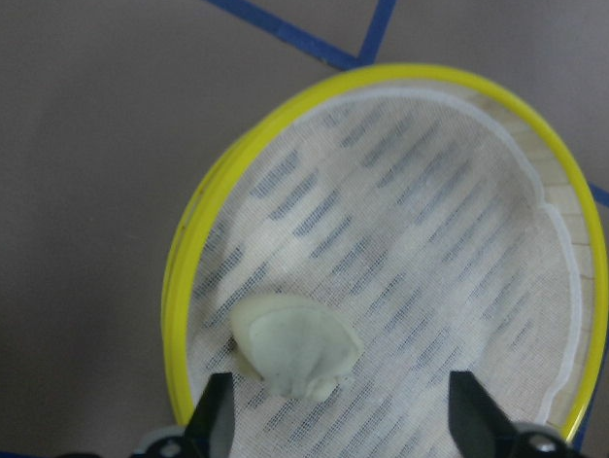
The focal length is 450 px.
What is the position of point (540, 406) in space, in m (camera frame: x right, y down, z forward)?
(0.129, 0.098, 0.245)

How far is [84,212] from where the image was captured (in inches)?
8.17

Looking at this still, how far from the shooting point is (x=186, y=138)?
220 mm

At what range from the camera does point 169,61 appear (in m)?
0.217

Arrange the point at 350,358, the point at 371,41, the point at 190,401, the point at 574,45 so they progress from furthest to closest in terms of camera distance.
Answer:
the point at 574,45, the point at 371,41, the point at 350,358, the point at 190,401

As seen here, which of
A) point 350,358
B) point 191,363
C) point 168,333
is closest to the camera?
point 168,333

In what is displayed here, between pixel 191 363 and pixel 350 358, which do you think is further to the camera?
pixel 350 358

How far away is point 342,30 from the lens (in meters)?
0.244

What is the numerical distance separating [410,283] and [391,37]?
139 millimetres

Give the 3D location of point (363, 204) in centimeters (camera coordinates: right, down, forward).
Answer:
(3.0, -1.2, 22.4)

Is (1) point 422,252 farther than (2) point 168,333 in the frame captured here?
Yes

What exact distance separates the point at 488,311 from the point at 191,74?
202mm

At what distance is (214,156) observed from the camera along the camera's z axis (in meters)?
0.225

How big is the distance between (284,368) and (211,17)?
0.569 ft

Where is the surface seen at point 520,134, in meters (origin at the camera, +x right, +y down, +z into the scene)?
(0.110, -0.048, 0.228)

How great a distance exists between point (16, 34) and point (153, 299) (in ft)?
0.436

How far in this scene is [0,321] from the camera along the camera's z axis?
19.8 cm

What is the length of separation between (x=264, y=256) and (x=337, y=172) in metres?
0.053

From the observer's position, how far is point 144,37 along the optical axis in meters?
0.213

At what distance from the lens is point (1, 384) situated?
0.199 m

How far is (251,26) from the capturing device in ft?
0.750

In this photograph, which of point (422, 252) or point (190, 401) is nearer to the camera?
point (190, 401)

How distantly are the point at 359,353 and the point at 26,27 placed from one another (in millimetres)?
214
